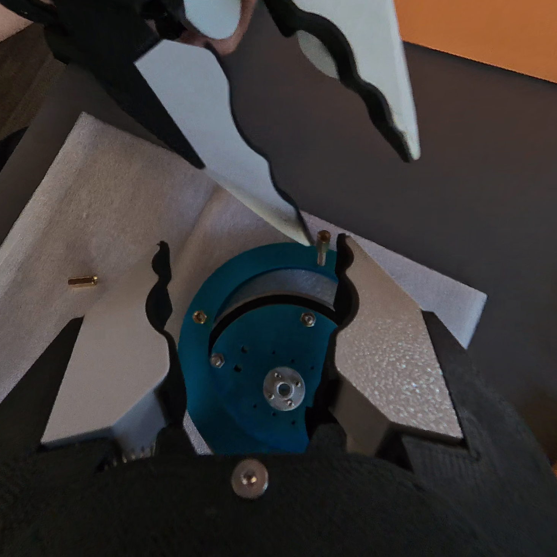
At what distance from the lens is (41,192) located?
186 mm

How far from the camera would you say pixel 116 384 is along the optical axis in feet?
0.22

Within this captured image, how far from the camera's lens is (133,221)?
186 millimetres

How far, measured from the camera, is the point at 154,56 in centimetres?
9.7

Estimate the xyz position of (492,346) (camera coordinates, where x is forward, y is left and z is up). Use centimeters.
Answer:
(18.6, -12.0, -3.7)

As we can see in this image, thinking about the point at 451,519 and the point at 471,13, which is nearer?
the point at 451,519

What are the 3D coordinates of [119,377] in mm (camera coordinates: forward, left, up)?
(70, 38, -23)

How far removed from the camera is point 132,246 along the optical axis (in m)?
0.18

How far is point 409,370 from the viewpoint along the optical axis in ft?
0.25

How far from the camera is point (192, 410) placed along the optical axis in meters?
0.14

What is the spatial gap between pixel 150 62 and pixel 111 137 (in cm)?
11.9

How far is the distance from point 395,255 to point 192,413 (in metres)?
0.14

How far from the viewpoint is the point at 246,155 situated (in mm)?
120

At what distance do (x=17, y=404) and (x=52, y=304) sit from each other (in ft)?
0.47

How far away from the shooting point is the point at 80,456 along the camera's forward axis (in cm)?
5.6

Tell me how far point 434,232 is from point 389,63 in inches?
4.21

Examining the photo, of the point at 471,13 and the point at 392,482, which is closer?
the point at 392,482

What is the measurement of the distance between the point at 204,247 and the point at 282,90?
119mm

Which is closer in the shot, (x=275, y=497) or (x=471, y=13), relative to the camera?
(x=275, y=497)

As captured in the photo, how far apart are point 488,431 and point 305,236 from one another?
0.10m

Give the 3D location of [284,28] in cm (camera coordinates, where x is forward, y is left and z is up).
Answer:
(12.7, -0.2, 10.8)
